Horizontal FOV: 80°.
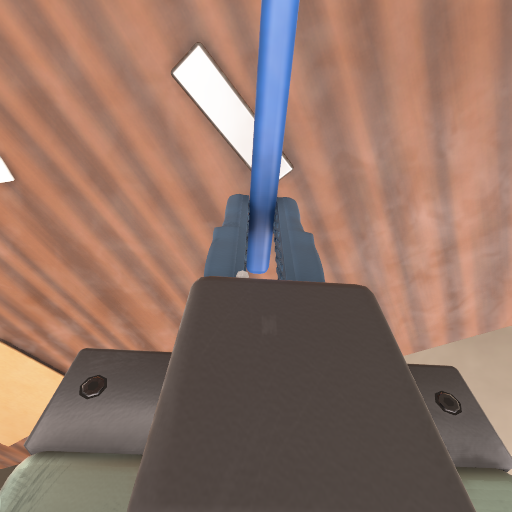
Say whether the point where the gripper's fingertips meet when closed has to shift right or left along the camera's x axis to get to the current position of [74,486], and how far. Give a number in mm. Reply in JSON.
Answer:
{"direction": "left", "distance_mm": 29}

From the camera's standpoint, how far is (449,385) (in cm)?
6.1

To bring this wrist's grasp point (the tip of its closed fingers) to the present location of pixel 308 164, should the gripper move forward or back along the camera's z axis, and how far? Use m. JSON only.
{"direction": "forward", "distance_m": 0.126}

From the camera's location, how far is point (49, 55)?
244 mm

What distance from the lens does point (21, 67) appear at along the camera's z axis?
24.9 centimetres

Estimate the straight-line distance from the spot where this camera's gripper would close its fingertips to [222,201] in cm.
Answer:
15.7

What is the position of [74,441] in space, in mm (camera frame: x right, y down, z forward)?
(-29, 30, 48)

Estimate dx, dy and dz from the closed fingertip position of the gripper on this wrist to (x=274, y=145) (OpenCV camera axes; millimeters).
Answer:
(5, -24, -31)

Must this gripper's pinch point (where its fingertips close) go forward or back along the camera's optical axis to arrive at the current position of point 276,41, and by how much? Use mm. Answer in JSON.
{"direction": "back", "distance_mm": 53}

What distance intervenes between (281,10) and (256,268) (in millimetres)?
116

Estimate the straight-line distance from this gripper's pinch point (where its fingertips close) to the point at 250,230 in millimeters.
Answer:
14

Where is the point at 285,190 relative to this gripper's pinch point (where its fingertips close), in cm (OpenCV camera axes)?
(2.7, -4.1, 14.1)

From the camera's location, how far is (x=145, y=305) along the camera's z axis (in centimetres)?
40.0

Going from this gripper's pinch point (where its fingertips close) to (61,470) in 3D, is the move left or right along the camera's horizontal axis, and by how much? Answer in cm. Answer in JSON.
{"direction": "left", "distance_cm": 3.2}

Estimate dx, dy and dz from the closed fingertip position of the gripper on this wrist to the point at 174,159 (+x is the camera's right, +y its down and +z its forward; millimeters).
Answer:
(-81, -67, 124)

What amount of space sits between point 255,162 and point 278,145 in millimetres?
13

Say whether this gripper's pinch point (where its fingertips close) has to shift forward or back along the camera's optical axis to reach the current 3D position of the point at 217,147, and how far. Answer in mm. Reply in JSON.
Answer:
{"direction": "forward", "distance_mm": 118}

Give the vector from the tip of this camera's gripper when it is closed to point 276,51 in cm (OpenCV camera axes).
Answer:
(0.5, -5.3, -5.1)

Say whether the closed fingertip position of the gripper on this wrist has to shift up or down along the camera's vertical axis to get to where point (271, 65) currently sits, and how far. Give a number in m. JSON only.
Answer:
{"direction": "up", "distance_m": 0.049}
